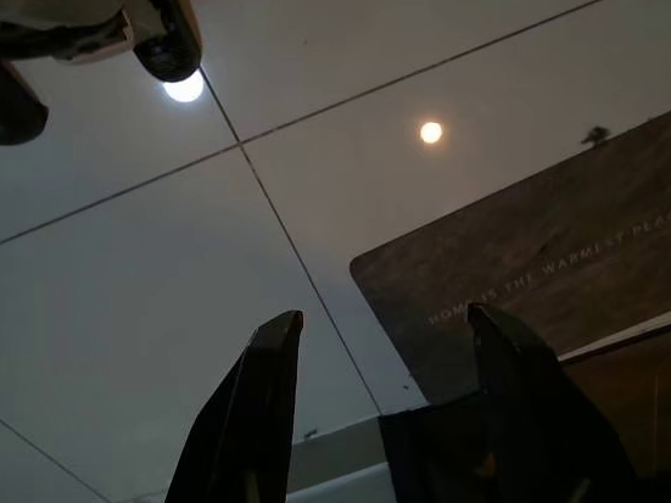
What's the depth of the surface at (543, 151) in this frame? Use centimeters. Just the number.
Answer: 67.5
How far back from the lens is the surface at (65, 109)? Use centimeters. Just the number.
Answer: 58.2
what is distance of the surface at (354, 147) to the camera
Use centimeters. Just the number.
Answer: 64.7
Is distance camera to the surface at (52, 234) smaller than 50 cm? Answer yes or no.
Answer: No
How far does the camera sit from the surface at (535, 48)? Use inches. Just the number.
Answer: 23.5
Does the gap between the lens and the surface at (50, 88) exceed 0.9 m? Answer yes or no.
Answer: No
